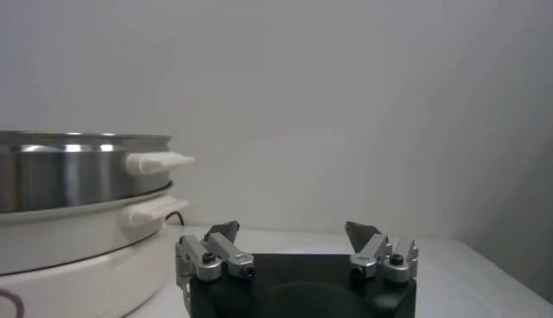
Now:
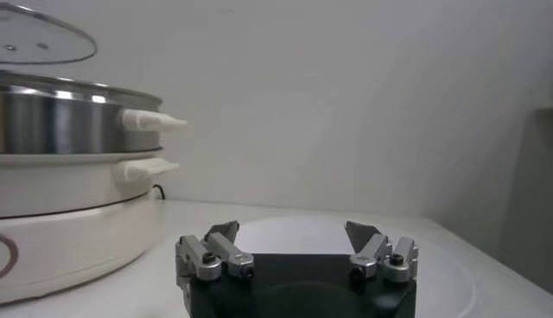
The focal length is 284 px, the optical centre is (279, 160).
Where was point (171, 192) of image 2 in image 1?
[189, 217]
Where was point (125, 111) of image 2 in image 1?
[128, 158]
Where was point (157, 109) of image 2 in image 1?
[166, 146]
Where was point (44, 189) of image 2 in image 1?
[52, 241]
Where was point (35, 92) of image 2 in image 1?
[45, 148]
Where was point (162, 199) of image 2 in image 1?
[181, 224]
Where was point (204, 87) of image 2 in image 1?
[218, 114]
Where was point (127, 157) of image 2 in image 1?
[133, 201]
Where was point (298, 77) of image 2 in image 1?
[311, 100]
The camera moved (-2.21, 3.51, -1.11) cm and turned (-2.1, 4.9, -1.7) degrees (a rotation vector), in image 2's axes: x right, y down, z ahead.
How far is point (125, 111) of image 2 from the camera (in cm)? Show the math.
Match in image 1: (128, 158)
Lens distortion: small
Corrected for the turn = (128, 158) rotated by (2.1, -4.9, 1.7) degrees = (95, 142)
Parallax in y = 142 − 111 = 31 px
Pixels from centre = 142 − 160 = -18 px
Depth = (focal length × move down − pixels from centre × move ahead) ÷ parallax = (284 × 3.51 − (-18) × (-1.11)) ÷ 31 = (996.84 − 19.98) ÷ 31 = 976.86 ÷ 31 = 31.5 cm
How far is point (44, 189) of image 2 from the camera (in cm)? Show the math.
Match in image 1: (52, 241)
Lens distortion: small
Corrected for the turn = (52, 241) rotated by (2.1, -4.9, 1.7) degrees = (9, 228)
Parallax in y = 228 − 189 = 39 px
Pixels from centre = 228 − 160 = 68 px
Depth = (focal length × move down − pixels from centre × move ahead) ÷ parallax = (284 × 3.51 − 68 × (-1.11)) ÷ 39 = (996.84 − (-75.48)) ÷ 39 = 1072.32 ÷ 39 = 27.5 cm
